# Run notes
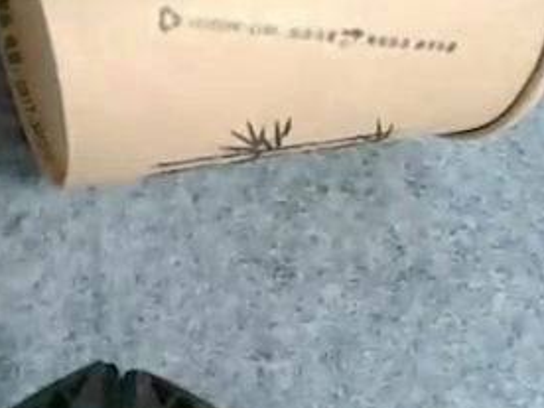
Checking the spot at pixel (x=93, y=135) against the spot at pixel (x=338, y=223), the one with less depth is the spot at pixel (x=93, y=135).
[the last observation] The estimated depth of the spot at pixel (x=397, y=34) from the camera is 5.9 inches.
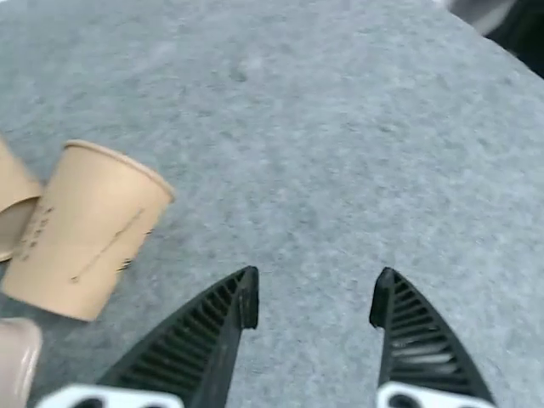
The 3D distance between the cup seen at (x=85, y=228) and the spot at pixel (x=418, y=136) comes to 9.8 inches.
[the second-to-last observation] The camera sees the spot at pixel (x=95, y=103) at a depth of 5.3 inches.
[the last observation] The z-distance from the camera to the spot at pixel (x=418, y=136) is 12.2 inches.
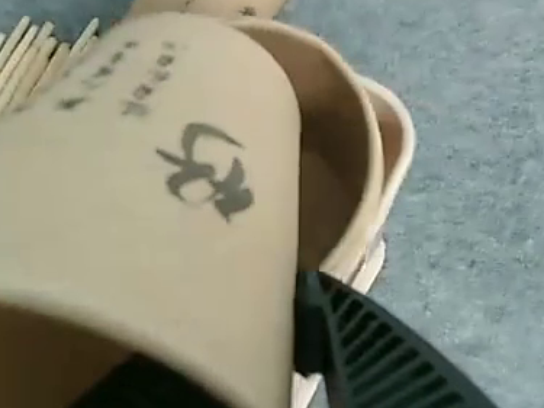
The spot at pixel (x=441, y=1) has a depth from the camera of 13.9 inches.
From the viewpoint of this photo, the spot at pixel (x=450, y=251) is 12.6 inches away.
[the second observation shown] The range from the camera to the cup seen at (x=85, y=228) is 7.7 inches.
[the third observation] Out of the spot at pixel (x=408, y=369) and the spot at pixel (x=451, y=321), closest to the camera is the spot at pixel (x=408, y=369).
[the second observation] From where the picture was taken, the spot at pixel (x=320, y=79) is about 13.1 inches away.
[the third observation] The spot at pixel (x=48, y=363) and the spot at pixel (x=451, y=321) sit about 8.6 inches from each other.
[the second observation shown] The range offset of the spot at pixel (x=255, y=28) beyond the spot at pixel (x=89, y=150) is 5.9 inches.
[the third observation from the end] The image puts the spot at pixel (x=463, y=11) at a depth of 6.0 inches.
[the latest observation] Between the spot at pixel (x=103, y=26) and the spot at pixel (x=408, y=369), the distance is 12.6 inches.
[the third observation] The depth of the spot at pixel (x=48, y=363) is 5.4 inches.
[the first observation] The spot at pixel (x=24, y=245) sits 6.8 inches from the camera.
